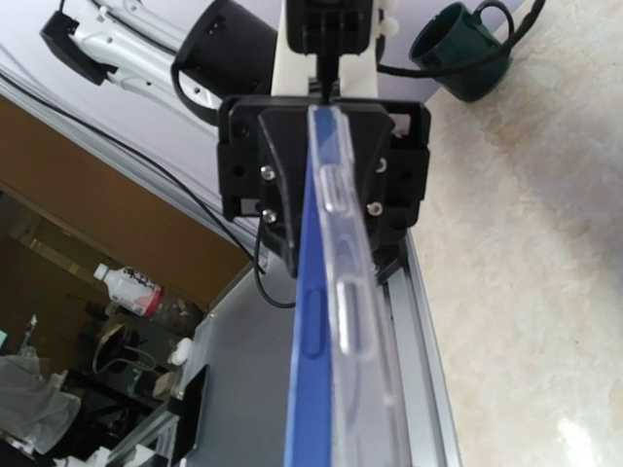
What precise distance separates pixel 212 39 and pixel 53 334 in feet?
14.292

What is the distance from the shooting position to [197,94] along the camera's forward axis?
35.7 cm

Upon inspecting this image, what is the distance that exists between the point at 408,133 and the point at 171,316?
2.684 feet

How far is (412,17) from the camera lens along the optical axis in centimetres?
65.6

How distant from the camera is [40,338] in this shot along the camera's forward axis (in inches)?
151.66

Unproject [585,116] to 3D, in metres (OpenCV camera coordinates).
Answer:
(0.234, -0.099, 0.379)

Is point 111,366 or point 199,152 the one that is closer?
point 199,152

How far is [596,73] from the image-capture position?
393 millimetres

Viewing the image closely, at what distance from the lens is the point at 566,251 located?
0.325 metres

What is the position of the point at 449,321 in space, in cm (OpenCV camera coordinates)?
(11.5, 7.1, 39.1)

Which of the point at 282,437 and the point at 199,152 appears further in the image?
the point at 199,152

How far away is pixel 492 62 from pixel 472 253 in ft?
0.796

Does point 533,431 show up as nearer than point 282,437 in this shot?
Yes

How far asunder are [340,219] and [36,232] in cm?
445.1

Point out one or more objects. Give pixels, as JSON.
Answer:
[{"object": "clear case wall", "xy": [356, 321]}]

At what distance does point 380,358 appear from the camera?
0.086 metres

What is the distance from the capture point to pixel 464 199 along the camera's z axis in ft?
1.527

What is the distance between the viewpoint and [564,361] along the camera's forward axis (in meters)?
0.279
